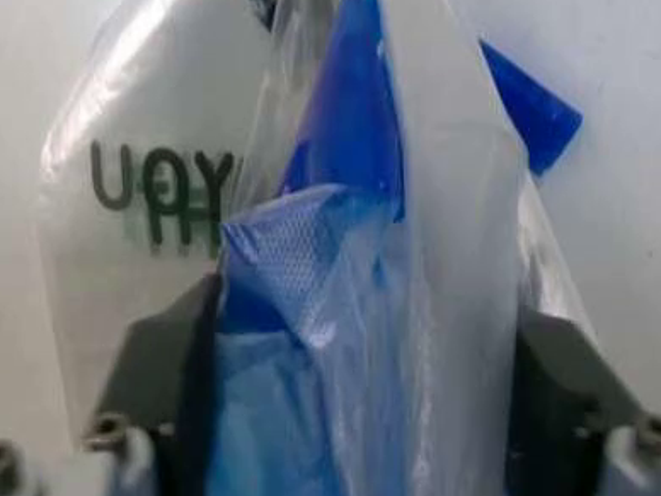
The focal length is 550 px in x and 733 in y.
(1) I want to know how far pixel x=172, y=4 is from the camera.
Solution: 276 mm.
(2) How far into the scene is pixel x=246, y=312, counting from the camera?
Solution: 122 mm.
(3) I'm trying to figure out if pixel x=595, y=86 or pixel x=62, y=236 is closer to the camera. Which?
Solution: Pixel x=595, y=86.
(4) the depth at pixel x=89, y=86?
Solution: 299 mm.
